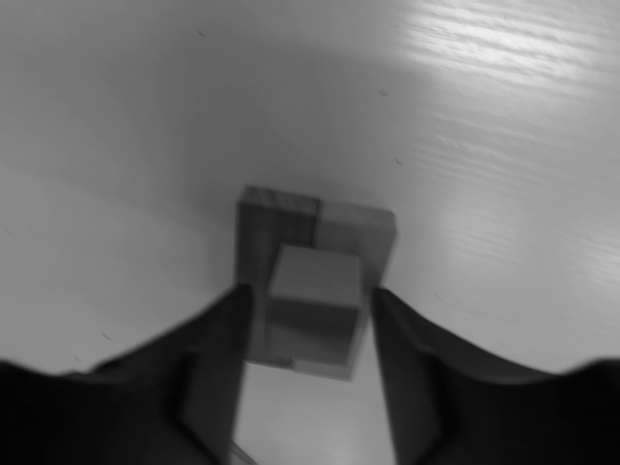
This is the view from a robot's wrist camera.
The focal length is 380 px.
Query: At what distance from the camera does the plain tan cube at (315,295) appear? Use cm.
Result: 12.1 cm, roughly.
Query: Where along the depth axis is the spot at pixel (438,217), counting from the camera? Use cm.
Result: The spot at pixel (438,217) sits about 14.9 cm away.
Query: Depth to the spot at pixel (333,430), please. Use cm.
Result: The camera is 23.7 cm from the spot at pixel (333,430).
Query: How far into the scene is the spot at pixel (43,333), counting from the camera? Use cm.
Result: Around 21.3 cm.
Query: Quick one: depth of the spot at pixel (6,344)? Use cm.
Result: Around 22.1 cm.
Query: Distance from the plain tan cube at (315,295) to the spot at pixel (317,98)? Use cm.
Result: Around 6.6 cm, point to point.
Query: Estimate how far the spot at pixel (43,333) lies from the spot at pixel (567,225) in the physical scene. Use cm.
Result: It's about 26.7 cm.
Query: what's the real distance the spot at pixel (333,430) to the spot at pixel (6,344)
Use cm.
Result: That's roughly 20.2 cm.
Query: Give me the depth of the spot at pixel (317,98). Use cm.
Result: Depth: 12.9 cm.
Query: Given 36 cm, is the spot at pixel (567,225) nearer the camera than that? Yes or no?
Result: yes
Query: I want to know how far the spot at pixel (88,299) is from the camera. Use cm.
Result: 19.4 cm from the camera.
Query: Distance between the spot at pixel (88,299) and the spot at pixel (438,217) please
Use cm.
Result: About 17.5 cm.
